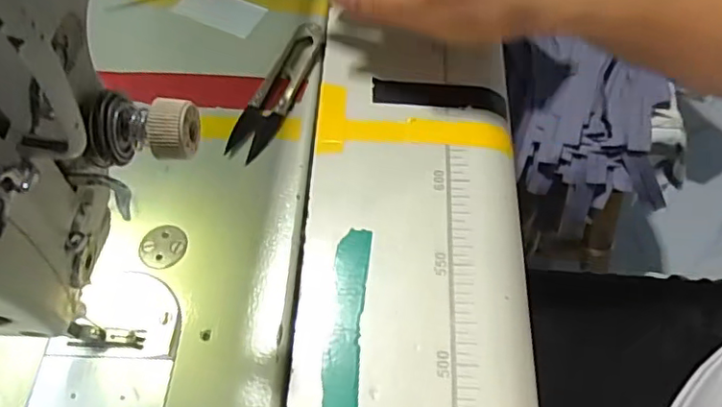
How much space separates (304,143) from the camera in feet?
1.07

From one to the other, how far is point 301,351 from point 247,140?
0.13 m

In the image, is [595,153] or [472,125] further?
[595,153]

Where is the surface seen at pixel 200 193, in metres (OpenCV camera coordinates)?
(-0.088, -0.006, 0.318)

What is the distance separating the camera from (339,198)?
312mm

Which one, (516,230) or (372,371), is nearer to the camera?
(372,371)

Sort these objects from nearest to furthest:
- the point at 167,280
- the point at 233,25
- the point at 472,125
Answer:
the point at 167,280, the point at 472,125, the point at 233,25

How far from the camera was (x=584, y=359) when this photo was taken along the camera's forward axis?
45.7cm

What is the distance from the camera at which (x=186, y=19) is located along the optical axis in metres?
0.39

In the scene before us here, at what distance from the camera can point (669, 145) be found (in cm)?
72.5

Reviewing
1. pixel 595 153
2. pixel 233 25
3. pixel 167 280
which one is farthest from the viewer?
pixel 595 153

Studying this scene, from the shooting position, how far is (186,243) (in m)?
0.30

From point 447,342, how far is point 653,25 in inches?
7.59

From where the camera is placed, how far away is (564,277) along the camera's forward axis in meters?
0.50

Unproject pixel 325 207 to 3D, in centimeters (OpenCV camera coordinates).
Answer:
(-1.9, 0.2, 30.9)

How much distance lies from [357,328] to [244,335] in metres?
0.05

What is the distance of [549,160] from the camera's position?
27.79 inches

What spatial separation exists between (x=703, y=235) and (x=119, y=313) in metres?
1.21

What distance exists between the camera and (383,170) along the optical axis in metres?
0.32

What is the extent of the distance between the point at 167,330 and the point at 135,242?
54 millimetres

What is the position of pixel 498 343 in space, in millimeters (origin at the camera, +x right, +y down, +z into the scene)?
(64, 64, 269)

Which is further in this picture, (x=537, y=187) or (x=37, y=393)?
(x=537, y=187)

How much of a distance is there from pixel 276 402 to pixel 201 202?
11.6 cm
